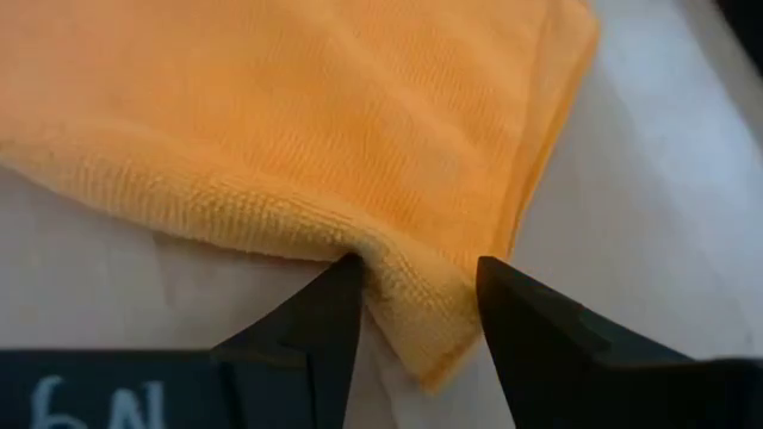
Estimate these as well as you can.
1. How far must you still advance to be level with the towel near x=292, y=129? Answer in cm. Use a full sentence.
To be level with the towel near x=292, y=129, the gripper must still advance 2.5 cm.
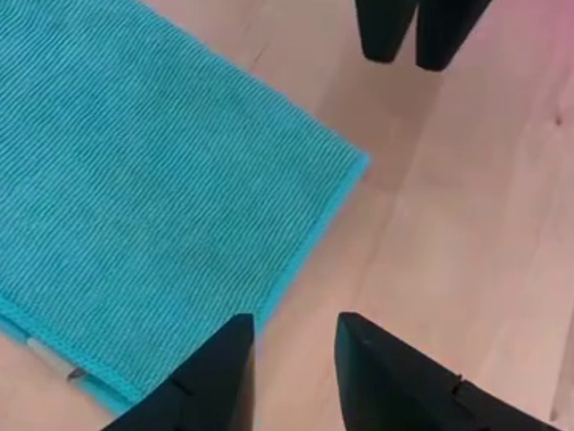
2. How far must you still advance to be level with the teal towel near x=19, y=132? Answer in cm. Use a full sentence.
To be level with the teal towel near x=19, y=132, the gripper must still advance 11.1 cm.
